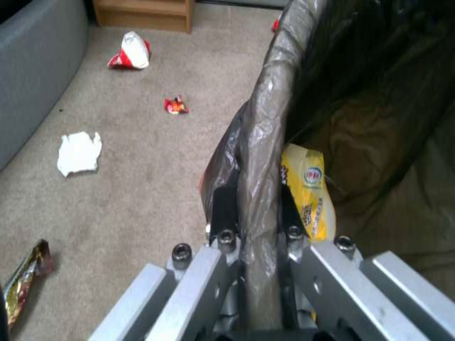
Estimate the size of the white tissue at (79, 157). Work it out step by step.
Actual size ≈ 9.3 cm
Opposite edges: (75, 133), (82, 172)
Size in pixels = sqrt((82 - 75)^2 + (172 - 133)^2) = 40 px
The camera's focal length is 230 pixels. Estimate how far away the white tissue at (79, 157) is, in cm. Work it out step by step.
Distance = focal length * actual size / size in pixels = 230 * 9.3 / 40 = 53.5 cm
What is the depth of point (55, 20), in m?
0.643
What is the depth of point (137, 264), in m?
0.453
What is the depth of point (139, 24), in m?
0.988
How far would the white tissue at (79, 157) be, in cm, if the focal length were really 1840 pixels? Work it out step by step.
Distance = focal length * actual size / size in pixels = 1840 * 9.3 / 40 = 427.8 cm
